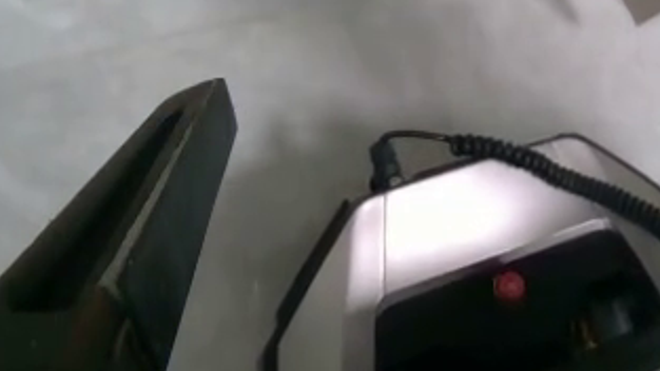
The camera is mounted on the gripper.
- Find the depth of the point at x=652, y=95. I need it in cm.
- 96.1 centimeters
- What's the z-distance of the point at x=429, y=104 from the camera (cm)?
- 90.7 centimeters
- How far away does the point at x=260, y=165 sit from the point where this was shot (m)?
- 0.866 meters
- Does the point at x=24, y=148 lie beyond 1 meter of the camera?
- no
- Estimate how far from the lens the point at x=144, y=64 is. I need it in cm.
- 85.5 centimeters
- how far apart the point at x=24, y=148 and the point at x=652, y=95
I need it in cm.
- 83.0 centimeters
